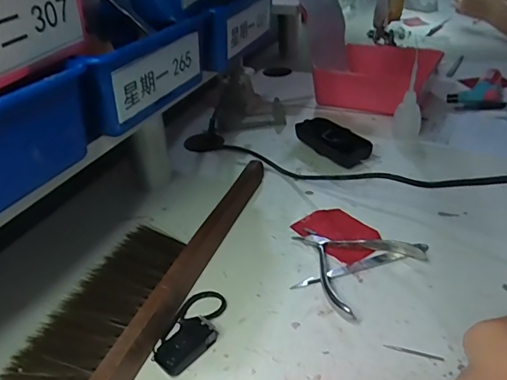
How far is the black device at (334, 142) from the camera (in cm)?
56.9
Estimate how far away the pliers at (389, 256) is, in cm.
39.6
